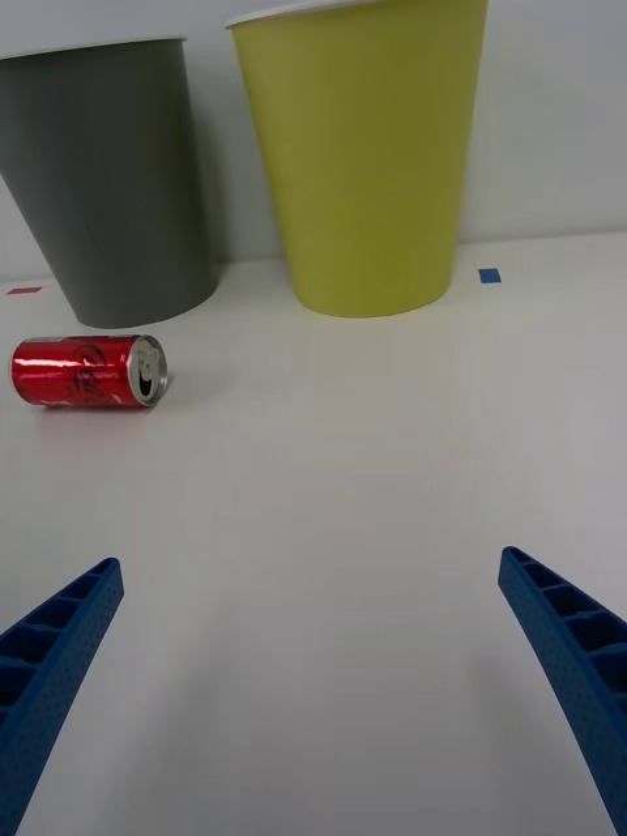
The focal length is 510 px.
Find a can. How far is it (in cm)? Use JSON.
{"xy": [88, 370], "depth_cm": 36.1}
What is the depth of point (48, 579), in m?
0.265
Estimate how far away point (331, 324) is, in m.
0.465
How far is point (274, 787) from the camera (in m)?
0.178
